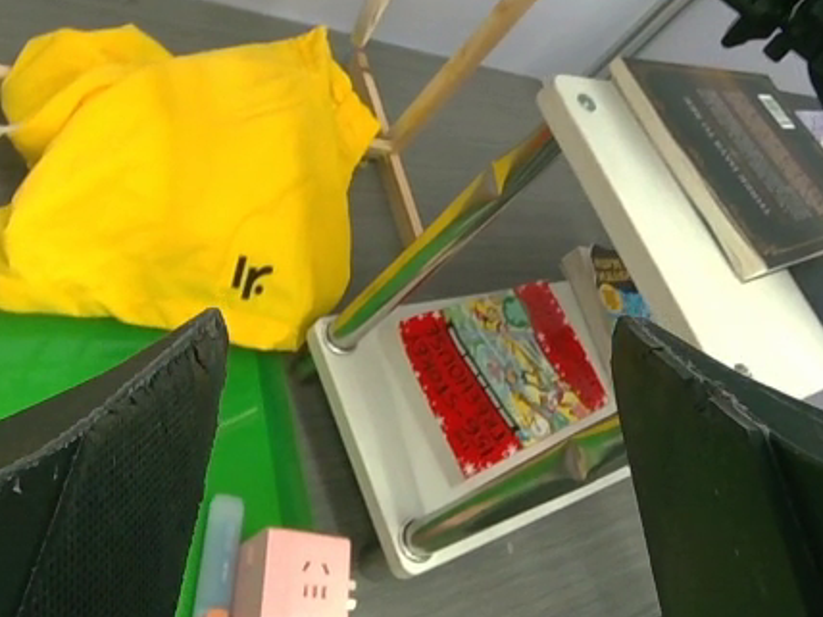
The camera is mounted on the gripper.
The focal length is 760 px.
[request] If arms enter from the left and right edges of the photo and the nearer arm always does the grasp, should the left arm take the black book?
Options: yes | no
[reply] no
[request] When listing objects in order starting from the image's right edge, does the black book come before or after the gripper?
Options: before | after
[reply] before
